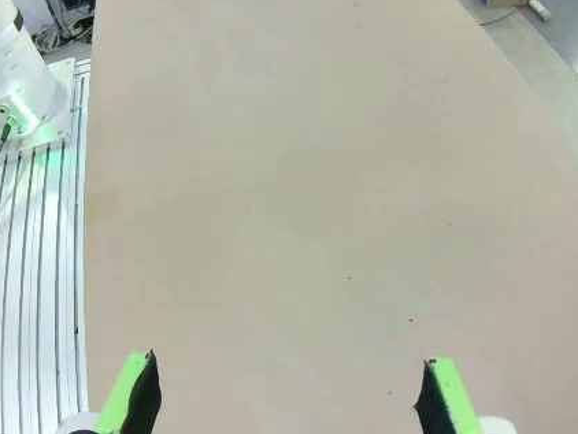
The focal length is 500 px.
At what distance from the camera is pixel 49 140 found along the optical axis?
2.628 feet

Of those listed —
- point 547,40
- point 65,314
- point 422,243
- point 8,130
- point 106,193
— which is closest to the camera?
point 422,243

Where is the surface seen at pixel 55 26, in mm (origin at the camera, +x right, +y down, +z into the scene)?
(-1221, -1008, 2248)

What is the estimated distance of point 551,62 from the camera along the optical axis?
1.96m

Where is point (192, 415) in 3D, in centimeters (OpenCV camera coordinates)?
(-8.6, 18.1, 41.6)

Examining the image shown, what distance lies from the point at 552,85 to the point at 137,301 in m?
2.02

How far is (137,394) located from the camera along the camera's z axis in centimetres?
10.4

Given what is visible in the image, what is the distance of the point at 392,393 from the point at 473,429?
0.35 meters

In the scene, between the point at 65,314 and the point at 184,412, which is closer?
the point at 184,412

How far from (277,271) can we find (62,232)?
406 mm

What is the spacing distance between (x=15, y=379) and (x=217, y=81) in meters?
0.50

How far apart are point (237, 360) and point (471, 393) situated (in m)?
0.22

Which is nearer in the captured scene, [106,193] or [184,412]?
[184,412]

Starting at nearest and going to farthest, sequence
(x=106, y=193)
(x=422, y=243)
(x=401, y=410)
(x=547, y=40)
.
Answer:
(x=401, y=410) < (x=422, y=243) < (x=106, y=193) < (x=547, y=40)

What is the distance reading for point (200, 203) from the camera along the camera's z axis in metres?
0.54

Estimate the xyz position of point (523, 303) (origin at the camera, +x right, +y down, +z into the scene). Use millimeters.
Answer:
(237, 87, 451)

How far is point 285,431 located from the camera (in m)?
0.40

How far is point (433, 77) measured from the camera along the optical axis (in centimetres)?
62.9

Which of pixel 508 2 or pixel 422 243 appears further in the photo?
pixel 508 2

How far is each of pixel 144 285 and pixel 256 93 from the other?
29.4cm

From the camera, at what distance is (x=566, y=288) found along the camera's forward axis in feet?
1.49

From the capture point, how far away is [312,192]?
1.774ft

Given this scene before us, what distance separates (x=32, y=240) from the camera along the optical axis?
0.70 metres
